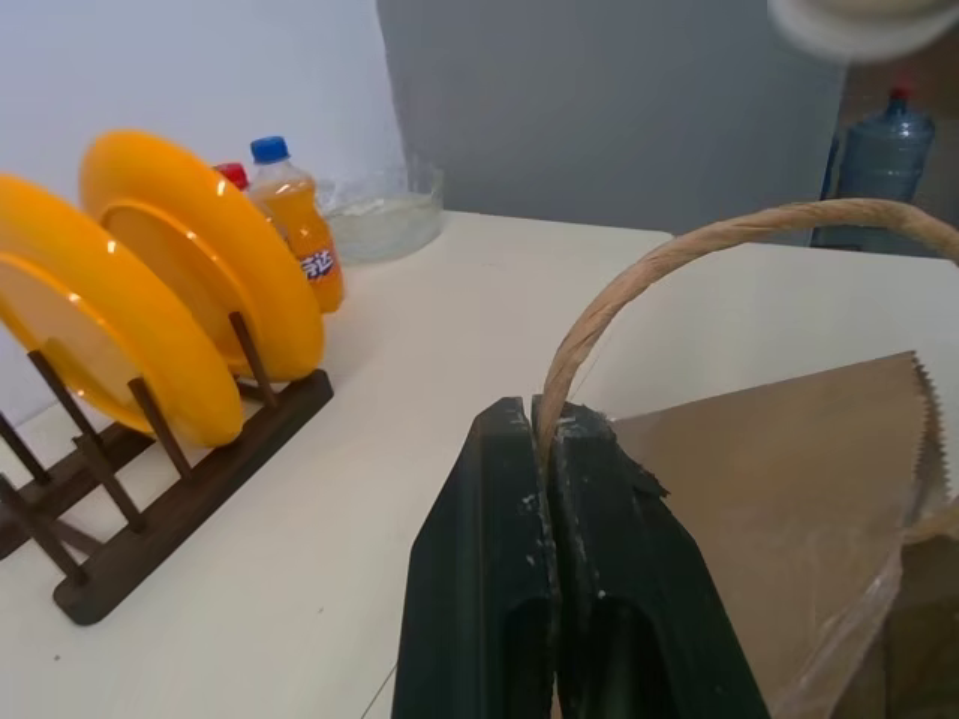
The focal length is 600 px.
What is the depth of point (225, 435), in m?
0.359
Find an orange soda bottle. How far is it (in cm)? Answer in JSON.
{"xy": [292, 210], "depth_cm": 49.1}
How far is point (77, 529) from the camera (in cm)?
35.6
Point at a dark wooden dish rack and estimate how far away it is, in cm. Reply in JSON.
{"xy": [167, 496], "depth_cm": 35.3}
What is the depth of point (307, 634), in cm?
27.9
